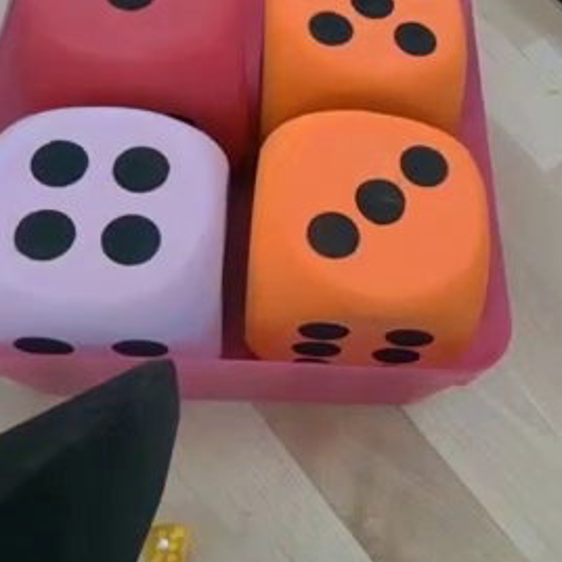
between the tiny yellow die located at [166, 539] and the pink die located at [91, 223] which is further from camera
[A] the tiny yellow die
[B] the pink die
A
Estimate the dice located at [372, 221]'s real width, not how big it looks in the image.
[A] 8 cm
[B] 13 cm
A
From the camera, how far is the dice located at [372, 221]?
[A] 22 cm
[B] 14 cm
A
